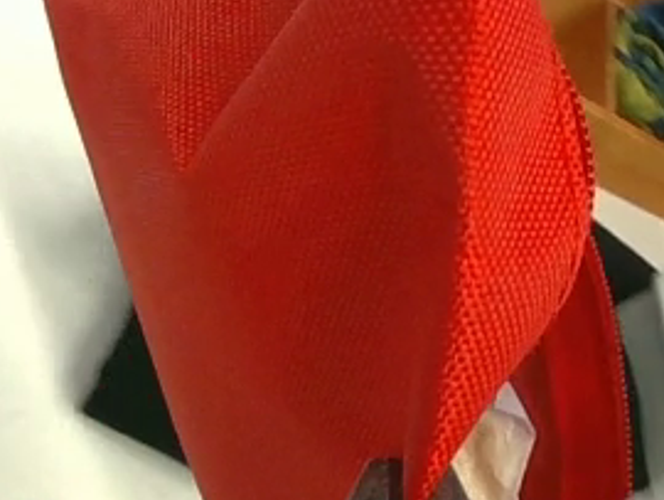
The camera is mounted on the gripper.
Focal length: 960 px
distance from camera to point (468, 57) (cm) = 12
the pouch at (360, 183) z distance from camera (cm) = 13
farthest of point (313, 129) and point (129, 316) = point (129, 316)
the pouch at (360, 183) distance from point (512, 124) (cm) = 2
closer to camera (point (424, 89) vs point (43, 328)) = point (424, 89)
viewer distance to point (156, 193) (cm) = 16
